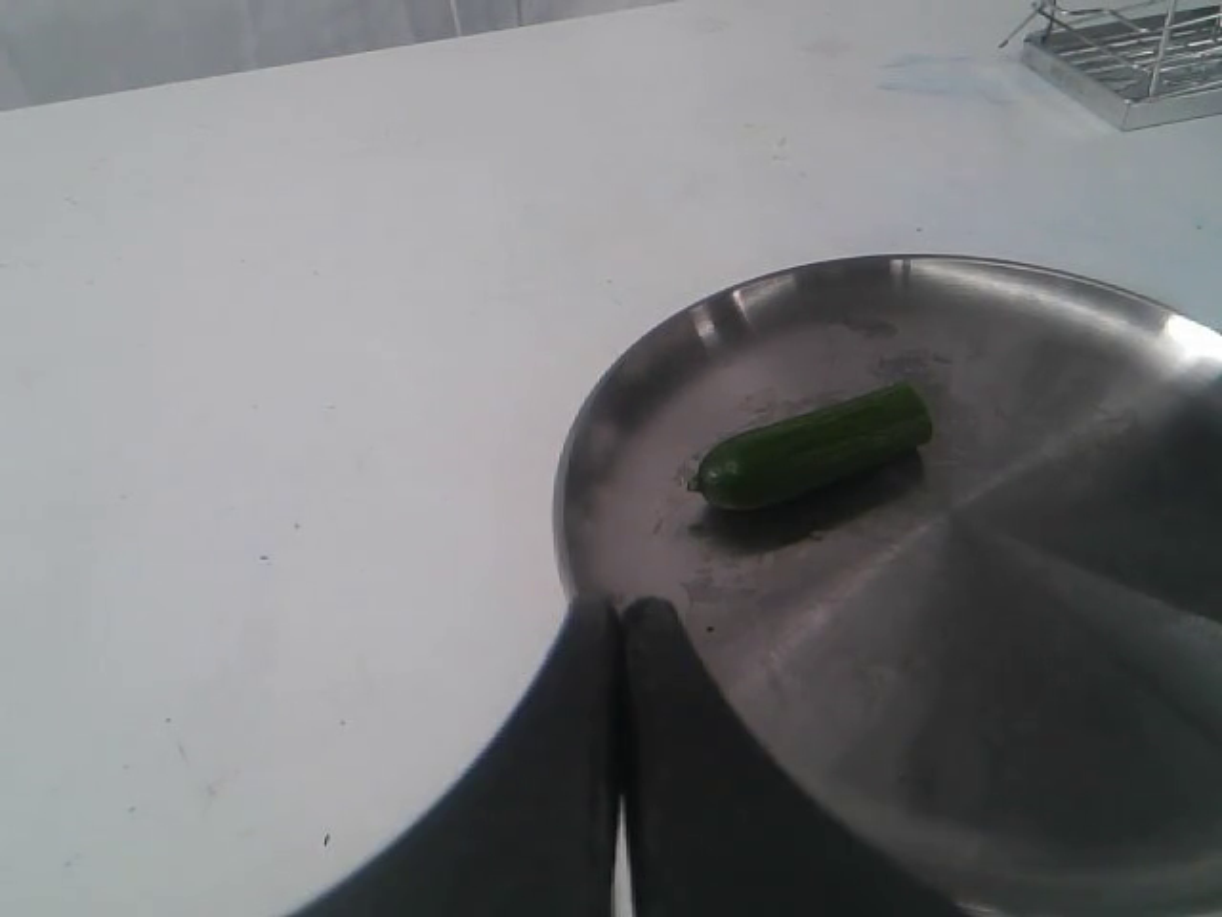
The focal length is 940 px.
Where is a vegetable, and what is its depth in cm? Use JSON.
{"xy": [812, 446], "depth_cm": 30.6}
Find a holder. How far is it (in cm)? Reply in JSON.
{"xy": [1127, 58], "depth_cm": 57.1}
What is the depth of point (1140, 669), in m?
0.260
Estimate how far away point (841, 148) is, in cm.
50.8
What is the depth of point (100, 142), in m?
0.593
